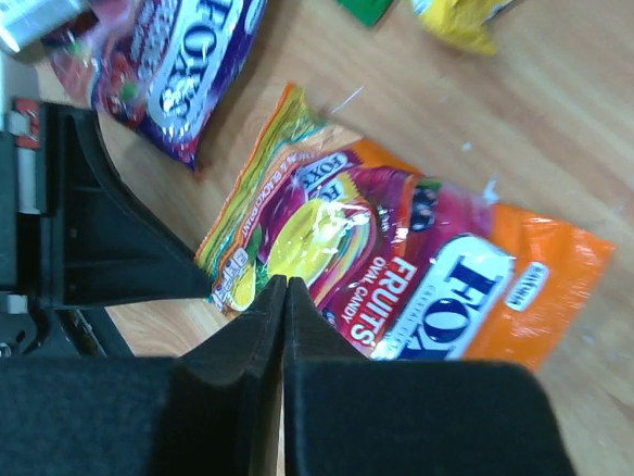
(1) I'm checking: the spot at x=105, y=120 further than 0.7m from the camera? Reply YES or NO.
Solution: NO
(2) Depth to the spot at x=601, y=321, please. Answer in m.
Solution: 0.195m
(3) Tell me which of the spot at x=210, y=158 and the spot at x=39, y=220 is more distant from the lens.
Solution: The spot at x=210, y=158
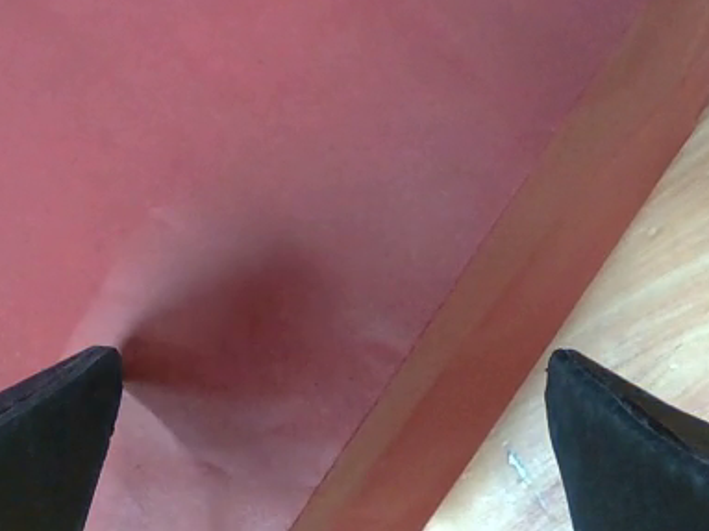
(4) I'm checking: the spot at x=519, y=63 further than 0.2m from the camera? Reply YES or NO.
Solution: NO
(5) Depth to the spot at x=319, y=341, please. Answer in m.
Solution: 0.138m
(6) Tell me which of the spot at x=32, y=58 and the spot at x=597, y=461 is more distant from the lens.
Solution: The spot at x=32, y=58
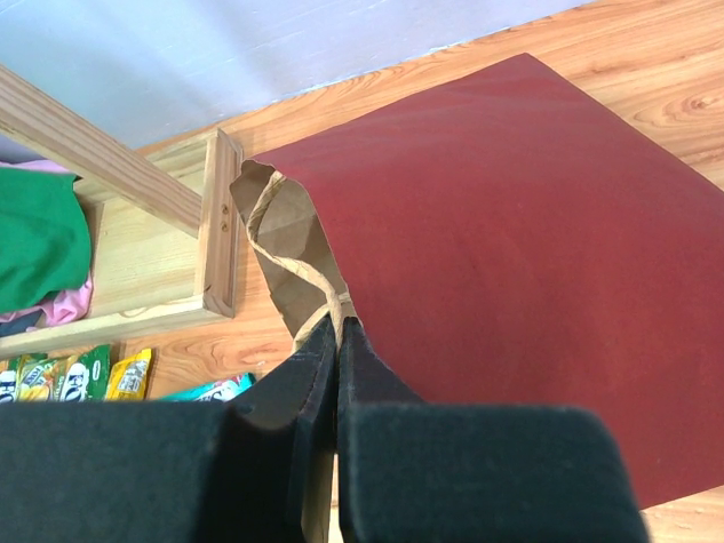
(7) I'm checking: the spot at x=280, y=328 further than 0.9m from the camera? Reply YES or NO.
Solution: NO
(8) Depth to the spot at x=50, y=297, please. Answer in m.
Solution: 0.616m
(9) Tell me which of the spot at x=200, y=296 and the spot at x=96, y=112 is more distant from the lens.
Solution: The spot at x=96, y=112
